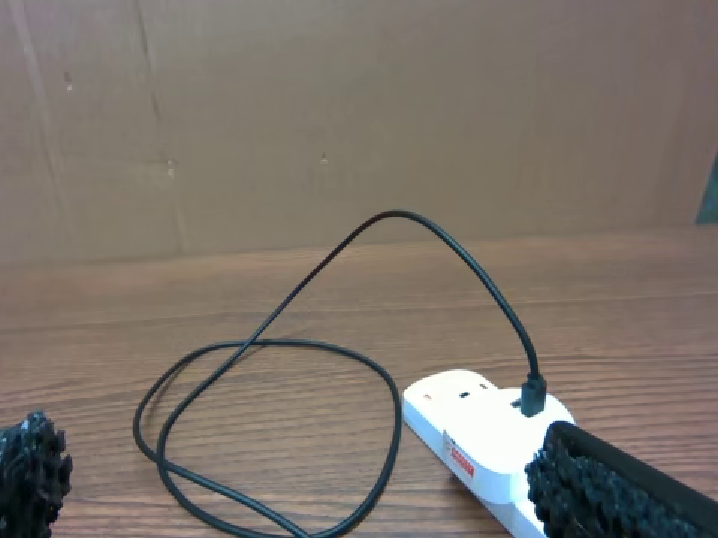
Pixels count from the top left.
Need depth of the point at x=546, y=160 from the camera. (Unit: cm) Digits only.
59.6
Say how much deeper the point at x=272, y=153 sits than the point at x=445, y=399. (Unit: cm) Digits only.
24.2
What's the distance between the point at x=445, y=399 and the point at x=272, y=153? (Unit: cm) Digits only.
36.5
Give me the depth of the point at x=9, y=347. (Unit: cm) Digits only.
43.1
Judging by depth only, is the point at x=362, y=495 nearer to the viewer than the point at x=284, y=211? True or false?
True.
